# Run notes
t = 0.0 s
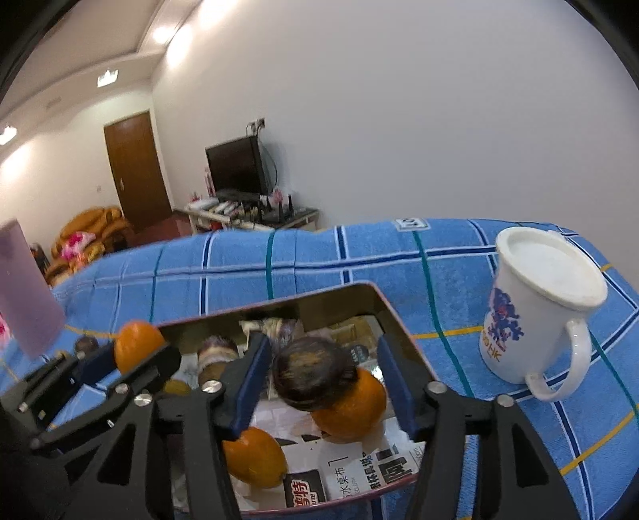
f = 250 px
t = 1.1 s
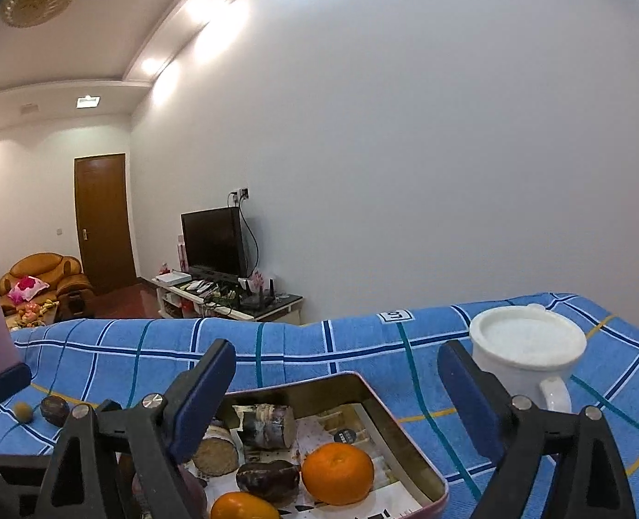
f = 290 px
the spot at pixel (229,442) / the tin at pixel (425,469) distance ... 14.1 cm
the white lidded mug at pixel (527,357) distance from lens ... 13.8 cm
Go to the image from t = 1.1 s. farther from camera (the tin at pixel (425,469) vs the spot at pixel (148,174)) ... the spot at pixel (148,174)
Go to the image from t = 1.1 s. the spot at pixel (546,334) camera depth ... 16.5 cm
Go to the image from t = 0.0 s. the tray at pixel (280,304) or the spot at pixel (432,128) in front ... the tray at pixel (280,304)
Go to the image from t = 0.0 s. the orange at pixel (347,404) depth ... 12.3 cm
